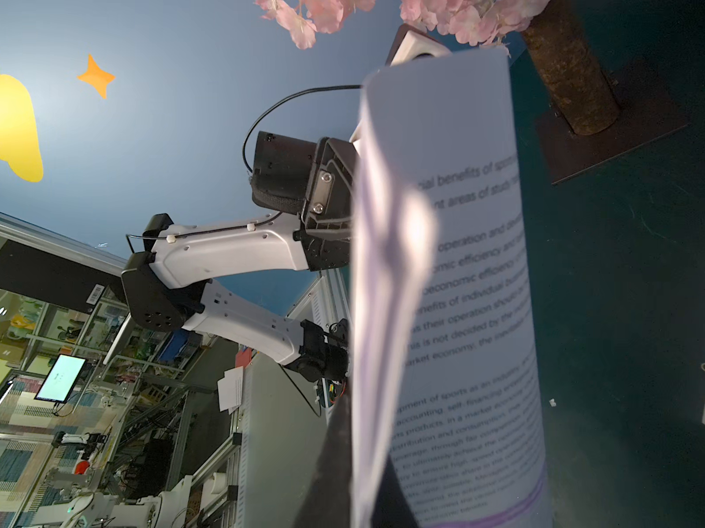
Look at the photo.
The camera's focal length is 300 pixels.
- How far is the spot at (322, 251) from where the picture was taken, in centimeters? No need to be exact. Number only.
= 34
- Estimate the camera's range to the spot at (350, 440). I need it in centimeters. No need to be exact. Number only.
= 8
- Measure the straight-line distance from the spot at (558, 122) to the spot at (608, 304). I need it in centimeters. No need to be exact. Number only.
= 29
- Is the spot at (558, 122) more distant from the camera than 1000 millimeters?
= no
